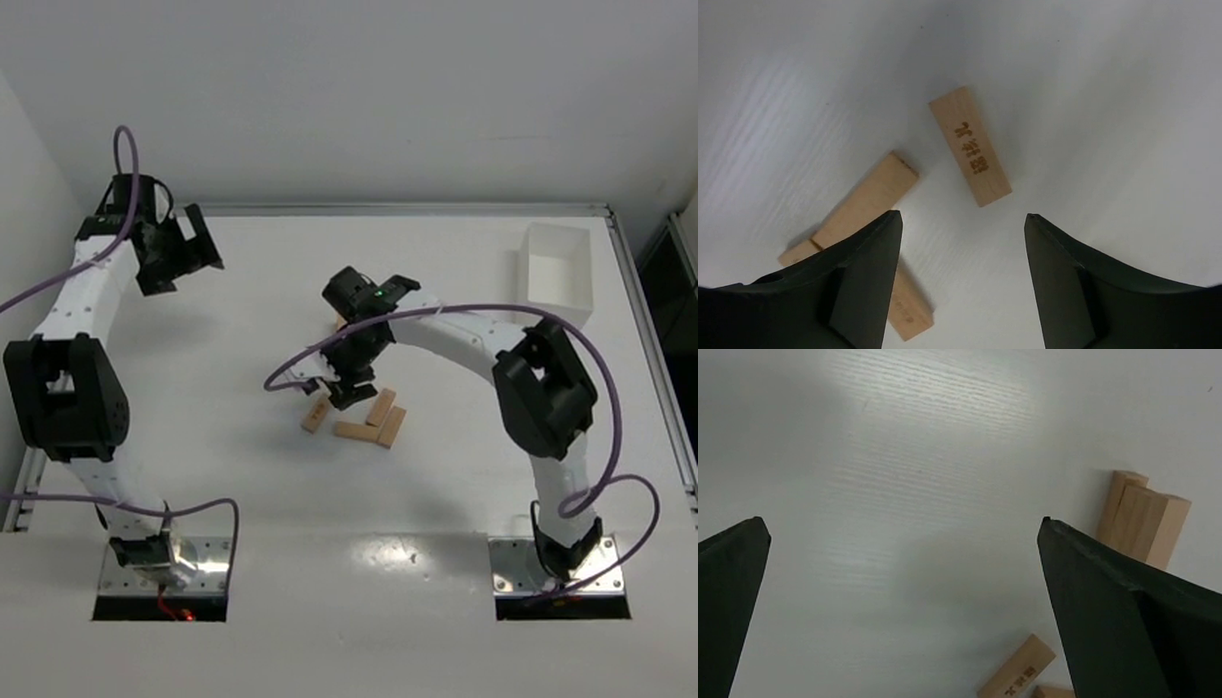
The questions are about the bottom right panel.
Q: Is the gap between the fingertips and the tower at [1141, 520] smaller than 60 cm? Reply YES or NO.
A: YES
